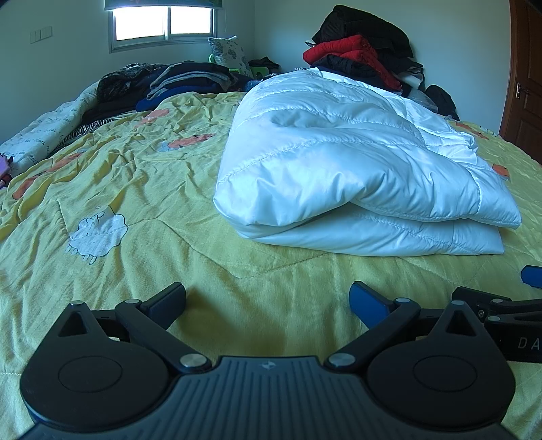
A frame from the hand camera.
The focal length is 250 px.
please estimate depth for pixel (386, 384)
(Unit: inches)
1.8 inches

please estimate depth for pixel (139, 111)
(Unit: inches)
26.7 inches

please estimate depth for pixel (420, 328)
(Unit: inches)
3.2 inches

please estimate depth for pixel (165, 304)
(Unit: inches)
4.4 inches

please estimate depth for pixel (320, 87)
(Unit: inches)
9.0 inches

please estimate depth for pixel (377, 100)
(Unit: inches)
9.4 inches

